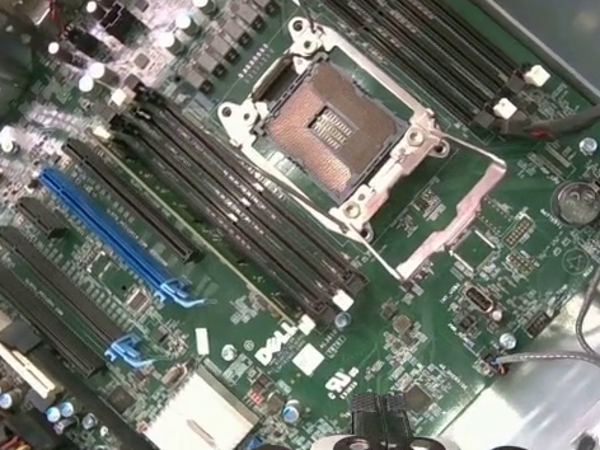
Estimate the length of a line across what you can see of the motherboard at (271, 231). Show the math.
Real size ~ 29.1 cm
Opposite edges: (56, 35), (465, 408)
Size in the image = sqrt((465 - 56)**2 + (408 - 35)**2) = 554 px
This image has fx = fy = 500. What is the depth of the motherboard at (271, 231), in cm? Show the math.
Depth = focal length * real size / size in the image = 500 * 29.1 / 554 = 26.3 cm
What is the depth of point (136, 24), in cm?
26.2
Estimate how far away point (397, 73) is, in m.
0.248
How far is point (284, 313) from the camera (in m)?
0.226
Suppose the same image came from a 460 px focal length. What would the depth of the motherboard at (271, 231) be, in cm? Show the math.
Depth = focal length * real size / size in the image = 460 * 29.1 / 554 = 24.2 cm
